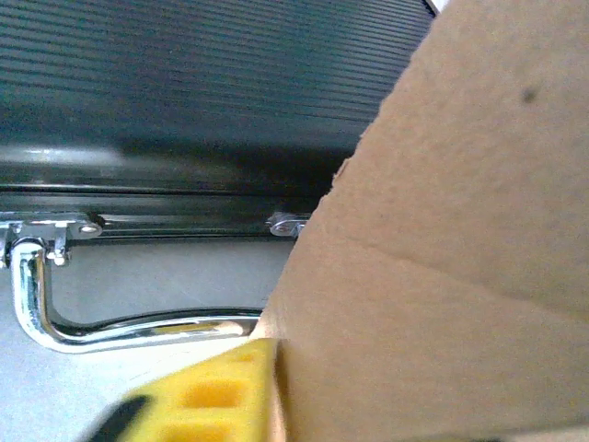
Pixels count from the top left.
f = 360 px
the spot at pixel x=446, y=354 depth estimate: 5.5 cm
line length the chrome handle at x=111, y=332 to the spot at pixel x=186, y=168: 6.1 cm
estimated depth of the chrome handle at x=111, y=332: 11.9 cm
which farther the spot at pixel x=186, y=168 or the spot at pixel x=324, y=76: the spot at pixel x=324, y=76
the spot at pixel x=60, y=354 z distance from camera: 11.9 cm
